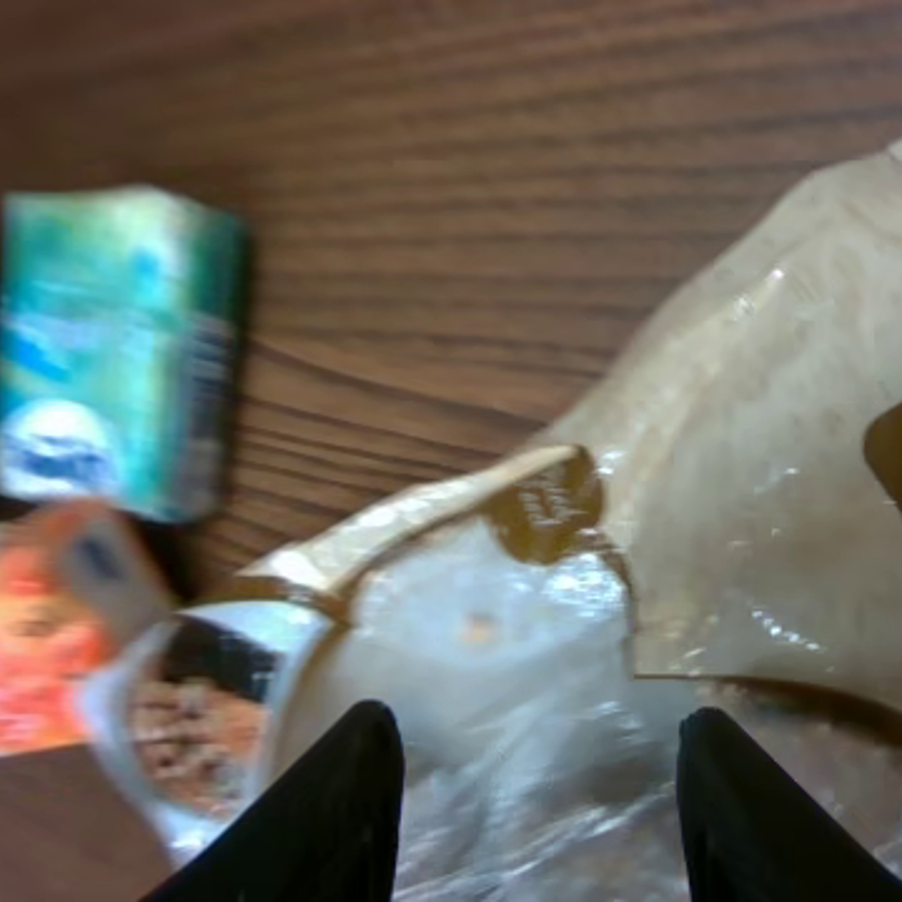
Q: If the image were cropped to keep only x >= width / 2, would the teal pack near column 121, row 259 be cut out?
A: yes
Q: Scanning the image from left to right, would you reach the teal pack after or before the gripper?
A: before
